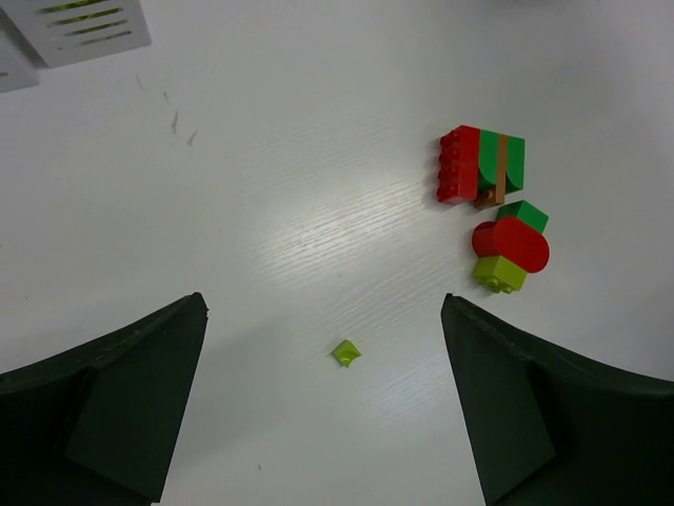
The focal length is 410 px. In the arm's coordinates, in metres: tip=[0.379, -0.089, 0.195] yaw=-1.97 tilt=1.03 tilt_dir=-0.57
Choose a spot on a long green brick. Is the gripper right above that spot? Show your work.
Long green brick: at (488, 162)
Where the gripper would land: (270, 308)
Offset right in the picture ~ 0.185 m
Offset up in the picture ~ 0.125 m
Picture right, in the arm's axes = (cos(yaw), sin(yaw)) = (cos(-1.97), sin(-1.97)) = (-0.389, -0.921)
Picture up, in the arm's axes = (-sin(yaw), cos(yaw)) = (0.921, -0.389)
Move = offset right * picture right + offset up * picture up = 0.185 * (-0.389, -0.921) + 0.125 * (0.921, -0.389) = (0.043, -0.219) m
Target = tip + move = (0.379, -0.089) + (0.043, -0.219) = (0.422, -0.308) m
Length of the move = sqrt(0.043**2 + (-0.219)**2) = 0.223 m
Lined up (within 0.02 m)? 0.223 >= 0.02, so no
